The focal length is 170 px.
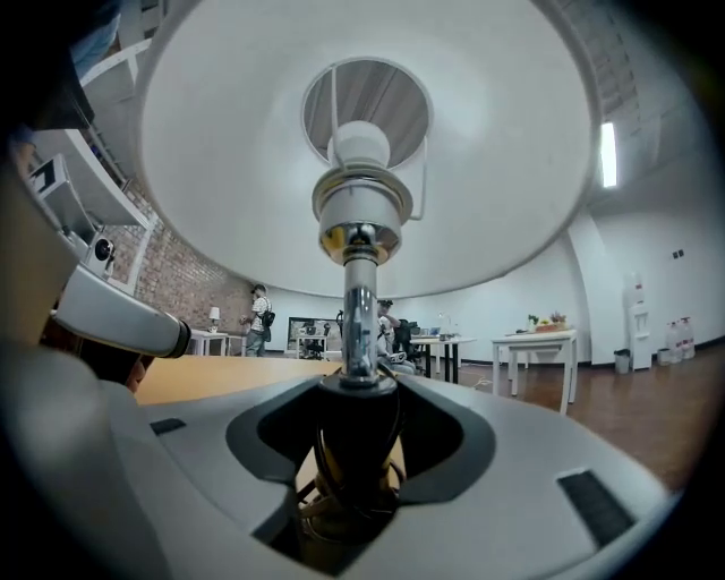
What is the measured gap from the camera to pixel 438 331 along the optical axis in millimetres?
3476

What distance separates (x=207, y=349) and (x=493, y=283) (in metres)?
5.13

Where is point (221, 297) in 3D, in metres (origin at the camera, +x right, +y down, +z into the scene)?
(-2.721, 0.144, 2.778)

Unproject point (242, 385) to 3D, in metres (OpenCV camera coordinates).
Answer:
(-0.312, 0.253, 0.362)

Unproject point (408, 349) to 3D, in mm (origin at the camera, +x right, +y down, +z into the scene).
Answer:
(859, 1093, 2979)

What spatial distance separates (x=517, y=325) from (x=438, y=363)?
168.1 cm

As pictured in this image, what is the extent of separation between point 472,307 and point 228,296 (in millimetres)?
5383

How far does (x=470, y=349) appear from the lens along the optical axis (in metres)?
3.39

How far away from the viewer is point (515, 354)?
150.5 centimetres

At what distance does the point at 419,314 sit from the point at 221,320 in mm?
5111

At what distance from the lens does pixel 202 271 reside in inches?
80.66

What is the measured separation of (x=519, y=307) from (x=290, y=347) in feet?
19.04

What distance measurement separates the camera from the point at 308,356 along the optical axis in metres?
4.20

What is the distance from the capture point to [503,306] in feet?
9.26

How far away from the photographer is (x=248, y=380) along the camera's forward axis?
1.337ft

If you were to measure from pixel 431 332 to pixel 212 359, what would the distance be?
3.86 m

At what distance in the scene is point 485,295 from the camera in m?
3.21

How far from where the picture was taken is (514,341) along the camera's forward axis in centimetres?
120.9
